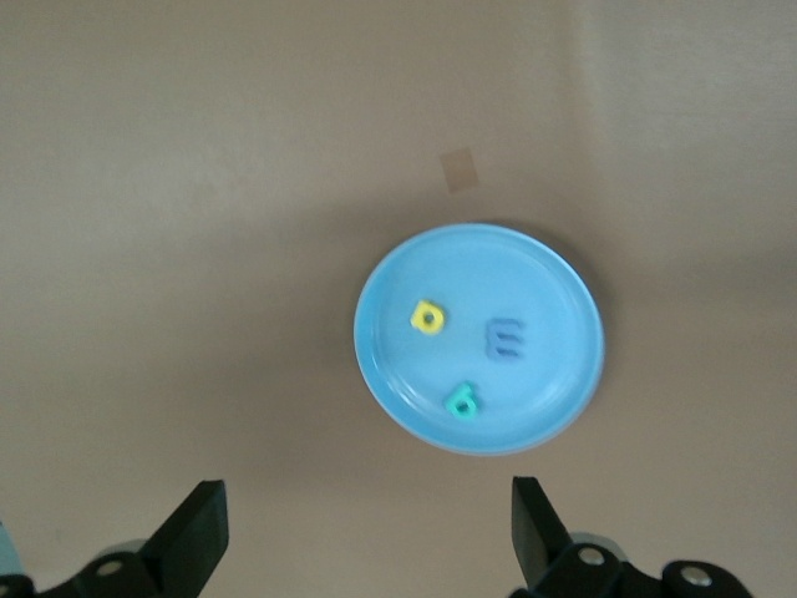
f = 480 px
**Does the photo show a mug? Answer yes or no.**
No.

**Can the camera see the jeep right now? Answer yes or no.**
No.

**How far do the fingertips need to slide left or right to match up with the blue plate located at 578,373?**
Right by 15.1 cm.

